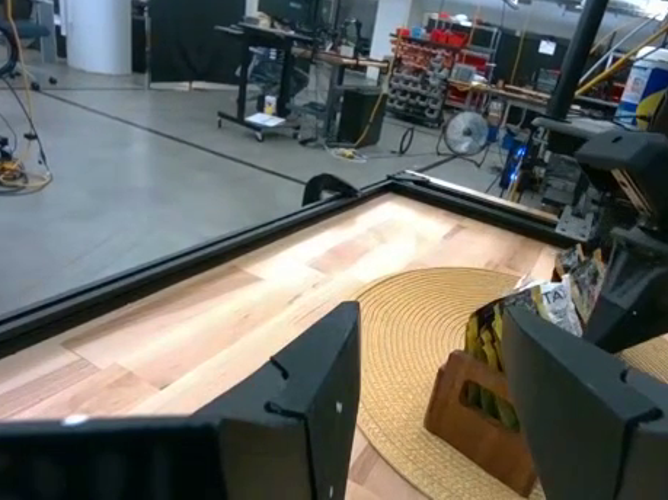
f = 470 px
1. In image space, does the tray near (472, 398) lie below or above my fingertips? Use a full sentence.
The tray near (472, 398) appears below the fingertips in the picture.
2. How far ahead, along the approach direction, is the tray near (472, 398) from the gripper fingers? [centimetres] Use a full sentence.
In the gripper's forward direction, the gap from the tips to the tray near (472, 398) measures 13.3 cm.
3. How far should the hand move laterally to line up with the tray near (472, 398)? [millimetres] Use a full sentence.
The left/right displacement of the tray near (472, 398) relative to the tool tip is 35 mm to the right.
